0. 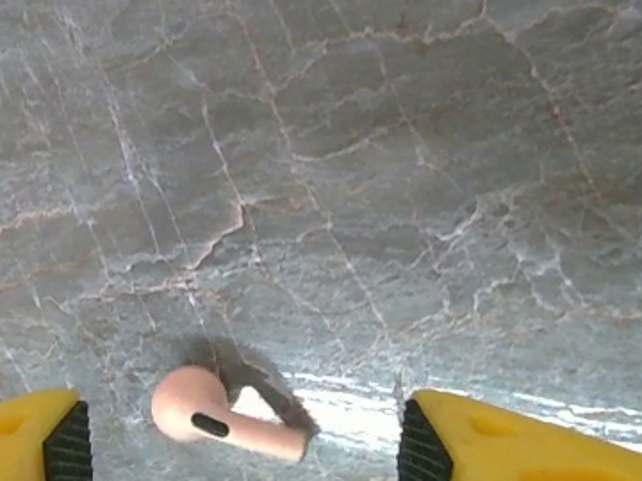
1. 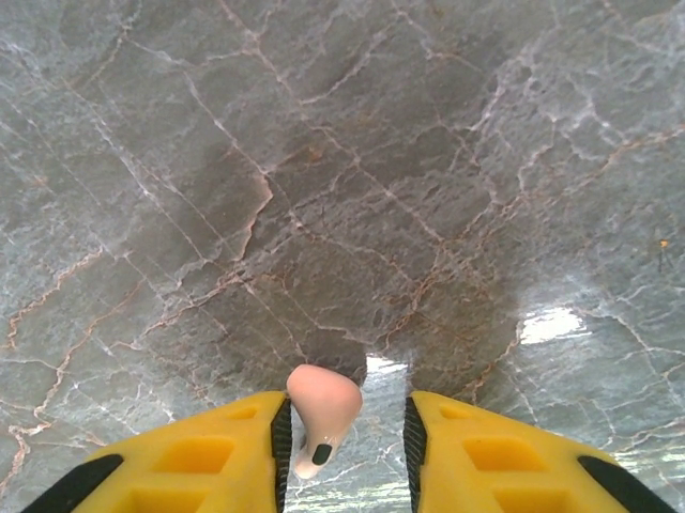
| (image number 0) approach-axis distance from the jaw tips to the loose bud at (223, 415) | 0.036 m |
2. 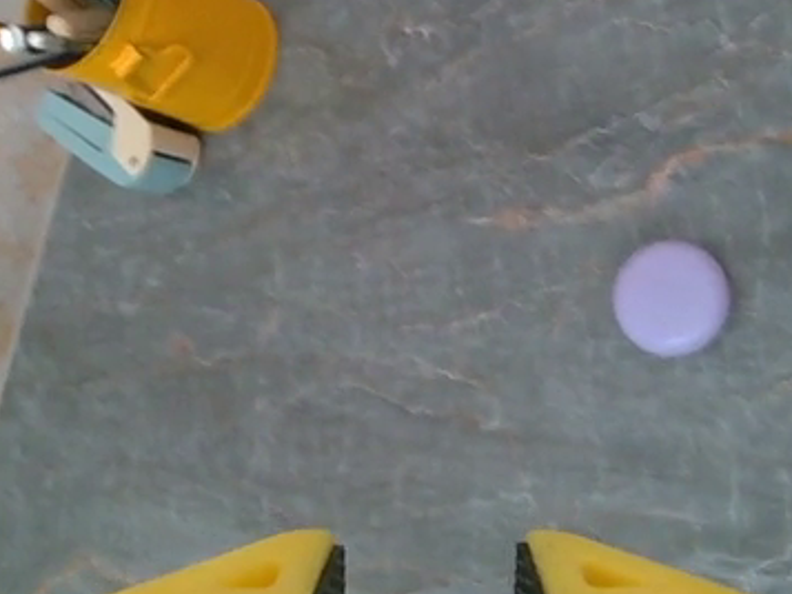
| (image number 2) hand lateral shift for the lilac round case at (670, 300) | right 0.101 m |
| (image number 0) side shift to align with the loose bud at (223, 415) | left 0.004 m |
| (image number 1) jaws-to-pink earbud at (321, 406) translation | left 0.006 m, up 0.003 m, back 0.002 m |
